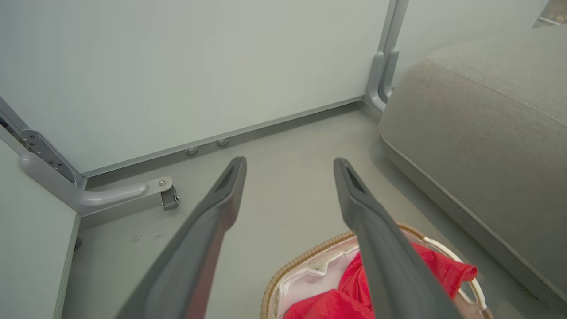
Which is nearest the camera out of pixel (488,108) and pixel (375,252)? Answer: pixel (375,252)
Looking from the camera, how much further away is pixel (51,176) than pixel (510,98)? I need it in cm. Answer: 6.0 centimeters
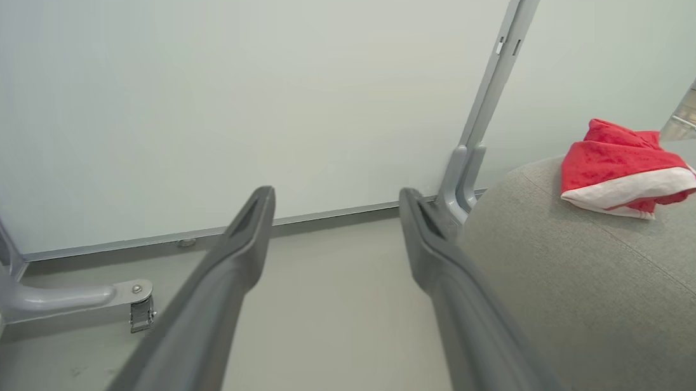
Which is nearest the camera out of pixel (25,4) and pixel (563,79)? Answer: pixel (25,4)
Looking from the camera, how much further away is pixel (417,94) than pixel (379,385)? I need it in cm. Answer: 12.8 centimeters
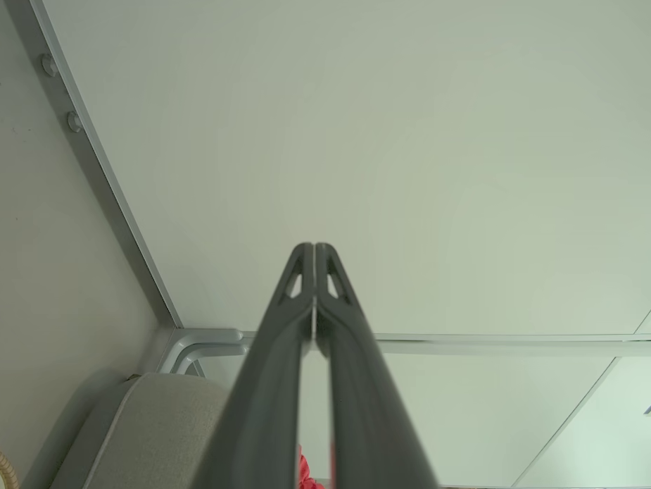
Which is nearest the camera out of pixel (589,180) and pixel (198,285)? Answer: pixel (589,180)
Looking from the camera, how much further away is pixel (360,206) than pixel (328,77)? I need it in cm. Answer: 13.7 centimeters
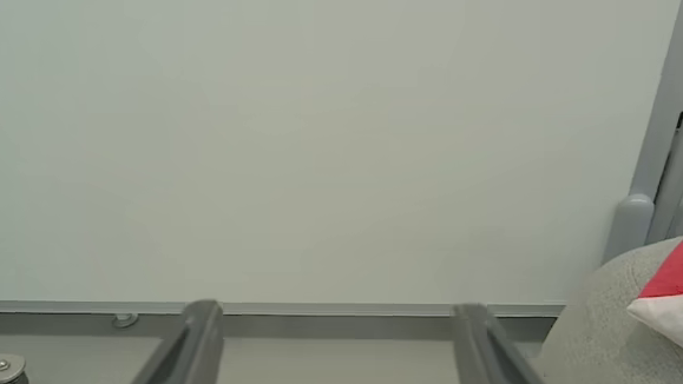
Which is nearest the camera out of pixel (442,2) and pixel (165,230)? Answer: pixel (442,2)
